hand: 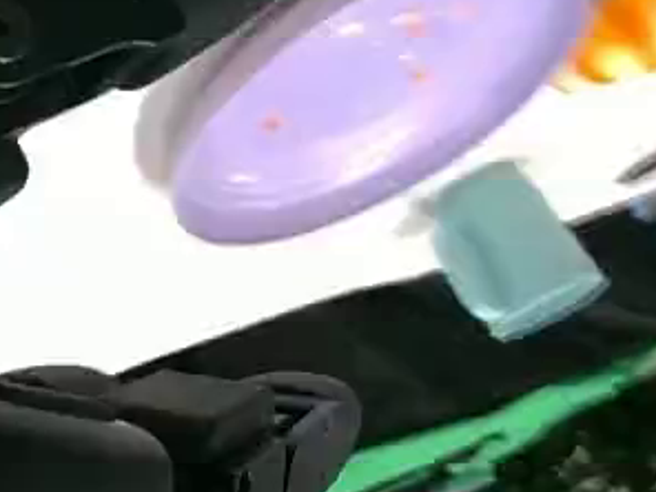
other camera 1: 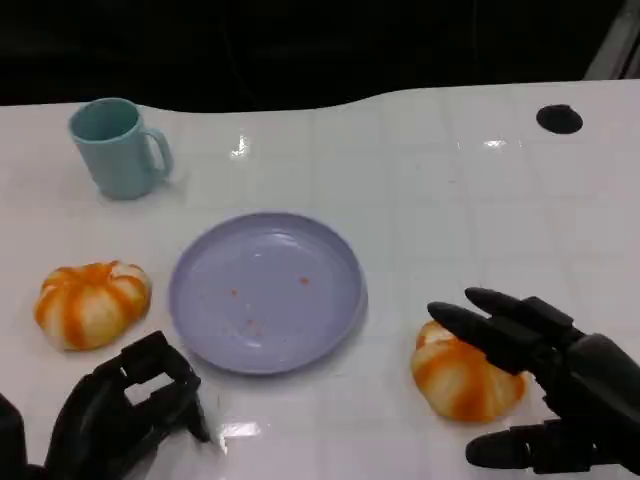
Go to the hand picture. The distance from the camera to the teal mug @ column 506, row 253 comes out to 0.575 m.
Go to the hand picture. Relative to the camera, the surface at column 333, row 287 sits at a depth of 0.661 m.
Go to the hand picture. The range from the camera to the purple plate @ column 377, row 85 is 0.407 m.
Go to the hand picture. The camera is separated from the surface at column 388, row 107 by 0.430 m.
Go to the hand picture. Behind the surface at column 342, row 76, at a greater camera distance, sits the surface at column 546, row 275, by 0.186 m.
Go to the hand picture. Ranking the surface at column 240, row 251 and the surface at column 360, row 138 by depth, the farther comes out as the surface at column 240, row 251.
